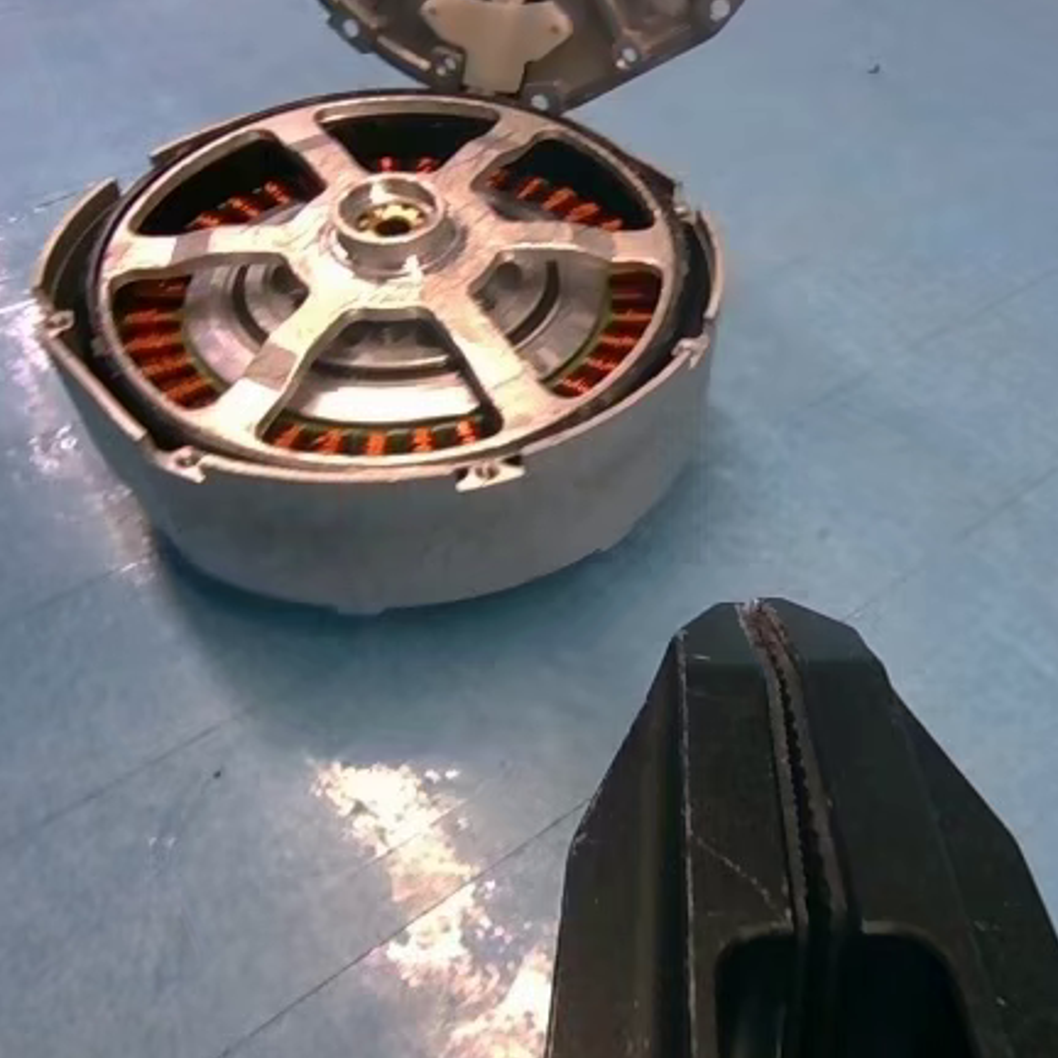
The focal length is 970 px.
How wide do my fingers need to spread to hold the round silver-grey motor housing at (x=383, y=341)? Roughly is fine.
approx. 9 cm
Find the real distance, not the image one, between the round silver-grey motor housing at (x=383, y=341) and the lid at (x=544, y=20). Roughly is fine.
approx. 7 cm
which of the round silver-grey motor housing at (x=383, y=341) and the lid does the camera see from farther away
the lid
